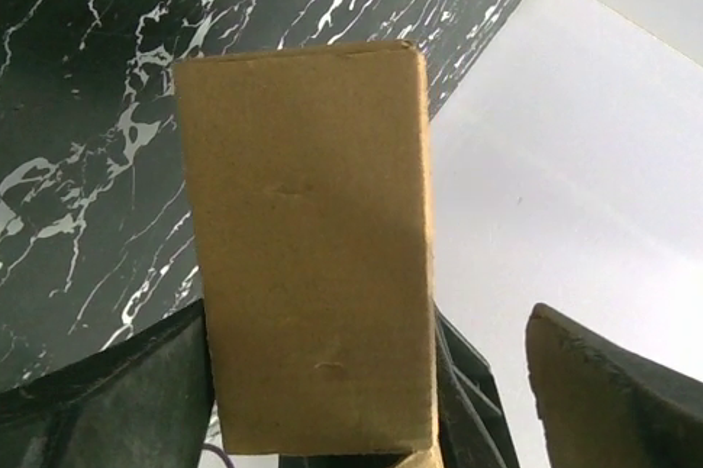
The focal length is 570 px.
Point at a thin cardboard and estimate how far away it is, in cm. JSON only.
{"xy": [308, 139], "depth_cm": 11.5}
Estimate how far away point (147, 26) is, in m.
0.211
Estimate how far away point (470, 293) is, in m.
0.763
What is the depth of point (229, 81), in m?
0.111
